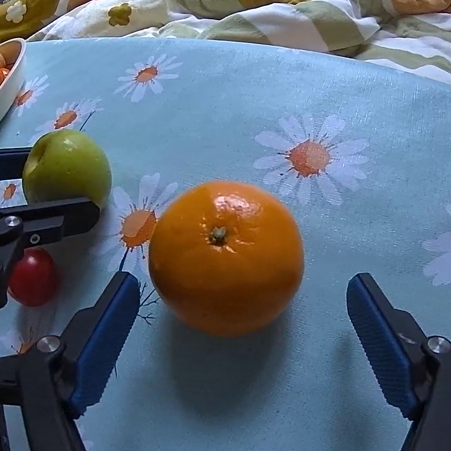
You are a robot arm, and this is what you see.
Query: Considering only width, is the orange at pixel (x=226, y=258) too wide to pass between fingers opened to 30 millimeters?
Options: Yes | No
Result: Yes
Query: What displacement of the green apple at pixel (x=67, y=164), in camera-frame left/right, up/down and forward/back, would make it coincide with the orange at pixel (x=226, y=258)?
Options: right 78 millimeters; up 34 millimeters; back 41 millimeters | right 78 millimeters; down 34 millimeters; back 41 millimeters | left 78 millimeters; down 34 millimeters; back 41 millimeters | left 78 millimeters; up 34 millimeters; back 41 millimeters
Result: right 78 millimeters; down 34 millimeters; back 41 millimeters
